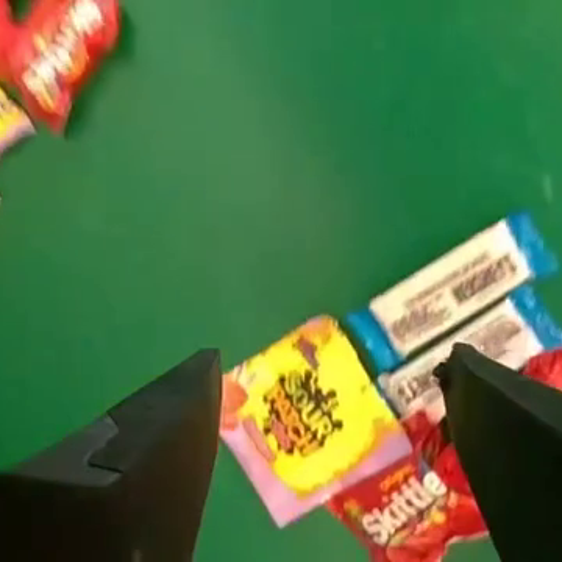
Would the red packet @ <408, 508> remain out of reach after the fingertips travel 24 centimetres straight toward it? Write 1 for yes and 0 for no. 0
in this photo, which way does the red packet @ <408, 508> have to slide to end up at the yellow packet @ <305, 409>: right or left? left
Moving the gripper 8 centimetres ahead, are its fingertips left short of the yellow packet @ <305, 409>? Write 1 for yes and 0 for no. 1
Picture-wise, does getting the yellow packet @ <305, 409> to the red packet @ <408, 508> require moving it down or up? down
